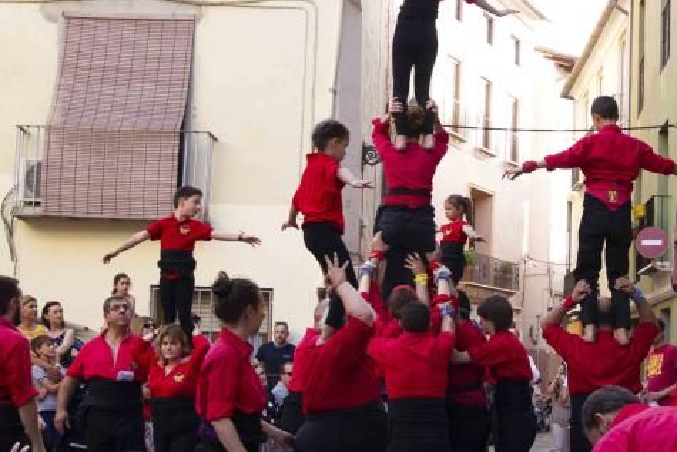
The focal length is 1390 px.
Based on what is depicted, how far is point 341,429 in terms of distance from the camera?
297 inches

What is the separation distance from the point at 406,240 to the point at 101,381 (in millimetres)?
2477

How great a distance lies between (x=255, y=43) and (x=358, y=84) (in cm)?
166

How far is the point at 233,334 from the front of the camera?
25.2 ft

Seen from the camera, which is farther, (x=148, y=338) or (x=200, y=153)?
(x=200, y=153)

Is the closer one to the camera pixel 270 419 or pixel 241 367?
pixel 241 367

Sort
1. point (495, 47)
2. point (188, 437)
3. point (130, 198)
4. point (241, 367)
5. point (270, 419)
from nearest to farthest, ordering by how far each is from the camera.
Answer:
point (241, 367)
point (188, 437)
point (270, 419)
point (130, 198)
point (495, 47)

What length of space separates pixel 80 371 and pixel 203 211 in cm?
1033

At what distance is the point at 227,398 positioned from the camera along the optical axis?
7570 millimetres

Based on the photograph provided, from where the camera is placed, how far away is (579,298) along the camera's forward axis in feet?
32.8

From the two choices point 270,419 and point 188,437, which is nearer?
point 188,437

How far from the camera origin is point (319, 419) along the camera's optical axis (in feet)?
25.0

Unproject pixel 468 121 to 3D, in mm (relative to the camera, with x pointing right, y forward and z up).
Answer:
(3796, 40675, 3039)

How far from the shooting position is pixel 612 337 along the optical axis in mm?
9915

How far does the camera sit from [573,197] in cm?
4146

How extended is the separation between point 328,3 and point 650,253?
6093 mm

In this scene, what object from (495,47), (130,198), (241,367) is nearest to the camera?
(241,367)

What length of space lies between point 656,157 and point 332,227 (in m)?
2.86

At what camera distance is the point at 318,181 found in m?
10.2

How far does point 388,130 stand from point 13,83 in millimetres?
12197

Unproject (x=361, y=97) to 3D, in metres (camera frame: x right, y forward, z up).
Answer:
(0.36, 21.90, 2.00)

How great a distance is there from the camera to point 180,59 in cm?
2116

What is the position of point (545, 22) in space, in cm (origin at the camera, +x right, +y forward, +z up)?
(699, 4704, 689)
